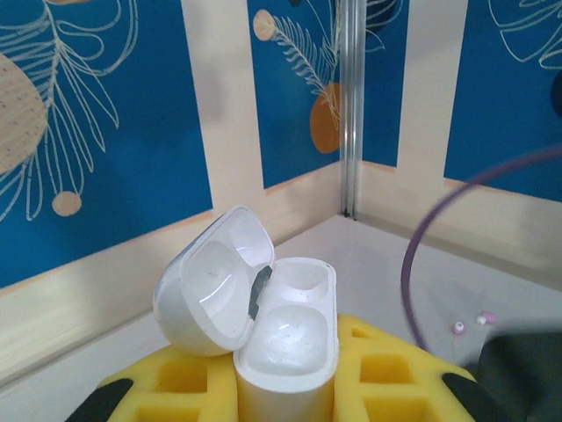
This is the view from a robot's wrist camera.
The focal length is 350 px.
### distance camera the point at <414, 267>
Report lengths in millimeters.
661 millimeters

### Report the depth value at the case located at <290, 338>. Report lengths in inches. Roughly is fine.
3 inches

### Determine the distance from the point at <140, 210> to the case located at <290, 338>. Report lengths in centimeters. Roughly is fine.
54 centimeters

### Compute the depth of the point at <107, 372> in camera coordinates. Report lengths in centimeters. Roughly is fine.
48 centimeters

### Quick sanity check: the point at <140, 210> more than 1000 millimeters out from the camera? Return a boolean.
false

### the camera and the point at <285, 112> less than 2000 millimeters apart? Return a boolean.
true

